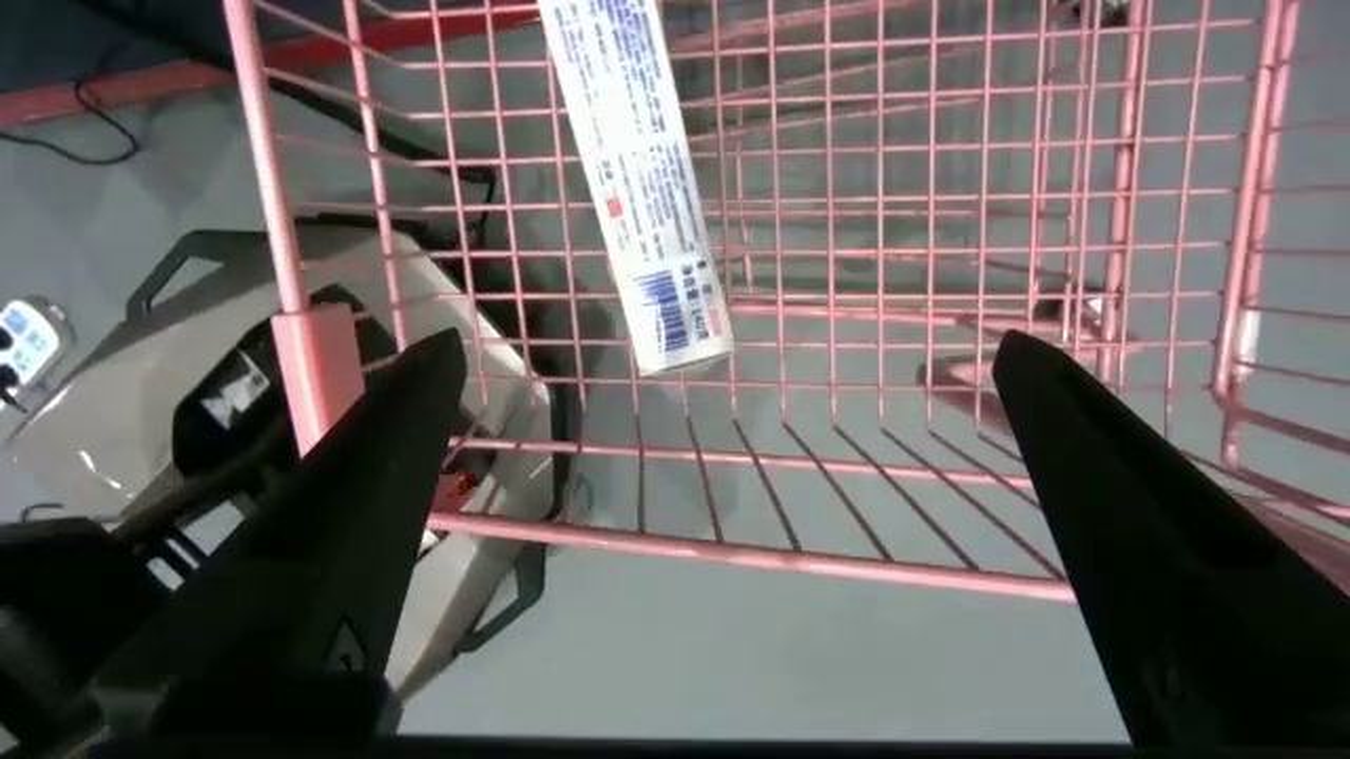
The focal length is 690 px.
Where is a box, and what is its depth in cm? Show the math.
Position in the image: (631, 180)
Edge pixels: (588, 189), (691, 166)
Size in the image = sqrt((691 - 588)**2 + (189 - 166)**2) = 106 px
True size ~ 4.0 cm
Depth = focal length * true size / size in the image = 690 * 4.0 / 106 = 26.0 cm
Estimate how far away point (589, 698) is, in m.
1.145
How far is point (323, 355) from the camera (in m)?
0.227
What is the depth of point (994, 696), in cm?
103.1
